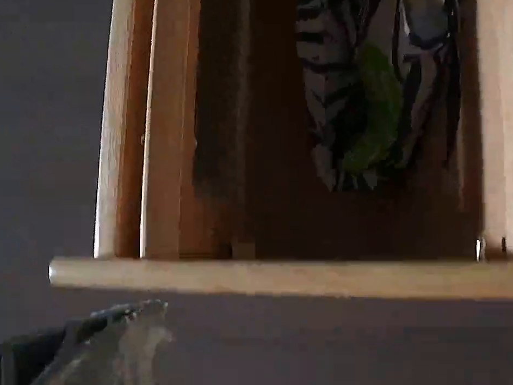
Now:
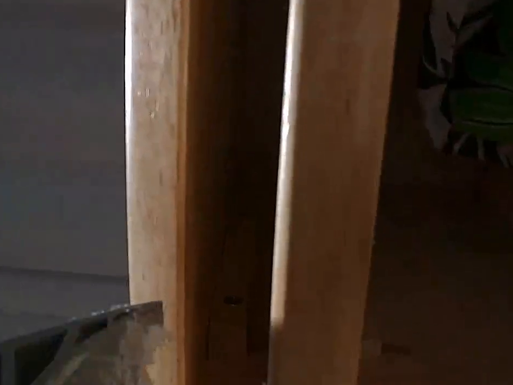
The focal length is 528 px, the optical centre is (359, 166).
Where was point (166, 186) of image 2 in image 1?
[117, 99]
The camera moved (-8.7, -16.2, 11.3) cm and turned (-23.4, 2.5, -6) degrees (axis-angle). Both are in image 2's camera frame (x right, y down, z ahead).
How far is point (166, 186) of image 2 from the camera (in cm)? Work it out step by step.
Same point in image 1: (117, 99)
Lens distortion: too large to triangulate
Depth by eye ≈ 12.2 cm
